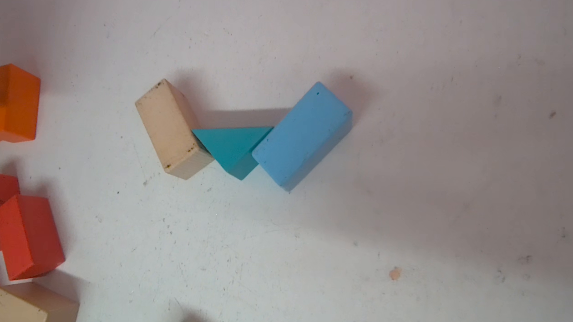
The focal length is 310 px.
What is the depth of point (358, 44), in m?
0.21
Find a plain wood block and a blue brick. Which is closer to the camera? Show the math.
Plain wood block: at (32, 314), depth: about 22.9 cm
Blue brick: at (315, 125), depth: about 17.9 cm
Depths: 17.9 < 22.9
Closer to the camera: blue brick
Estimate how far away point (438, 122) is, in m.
0.19
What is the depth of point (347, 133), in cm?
20.0
